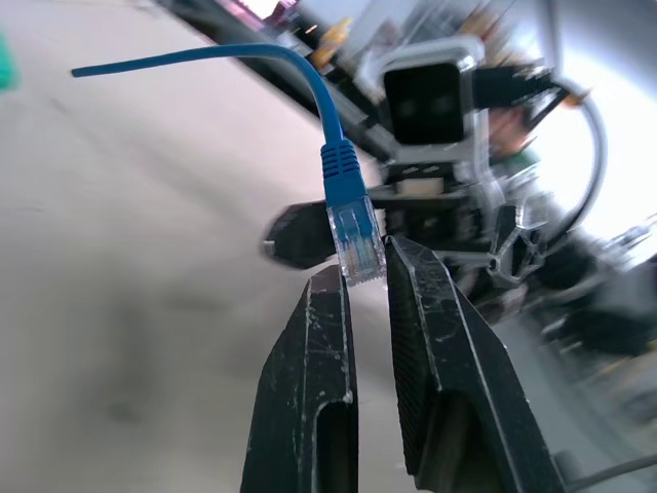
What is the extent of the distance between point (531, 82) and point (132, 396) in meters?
0.21

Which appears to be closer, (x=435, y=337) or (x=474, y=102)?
(x=435, y=337)

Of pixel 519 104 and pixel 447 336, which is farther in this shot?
pixel 519 104

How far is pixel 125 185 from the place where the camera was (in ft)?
0.74

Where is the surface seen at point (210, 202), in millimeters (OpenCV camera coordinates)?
(-77, -30, 267)

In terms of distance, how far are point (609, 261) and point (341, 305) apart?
331 millimetres

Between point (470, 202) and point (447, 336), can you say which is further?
point (470, 202)

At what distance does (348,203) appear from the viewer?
0.10 metres

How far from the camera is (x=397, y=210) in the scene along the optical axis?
0.648 feet

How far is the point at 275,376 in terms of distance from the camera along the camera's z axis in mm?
63

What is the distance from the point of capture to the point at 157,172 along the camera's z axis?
0.26 meters

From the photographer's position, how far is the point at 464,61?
178 mm

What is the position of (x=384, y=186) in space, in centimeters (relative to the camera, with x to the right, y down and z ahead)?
(2.9, -3.2, 21.0)

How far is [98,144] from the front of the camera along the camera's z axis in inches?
9.43

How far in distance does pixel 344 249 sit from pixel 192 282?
0.12 metres

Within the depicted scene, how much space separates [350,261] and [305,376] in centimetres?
4.1

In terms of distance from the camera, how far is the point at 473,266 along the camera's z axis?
190mm

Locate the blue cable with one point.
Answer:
[344, 196]
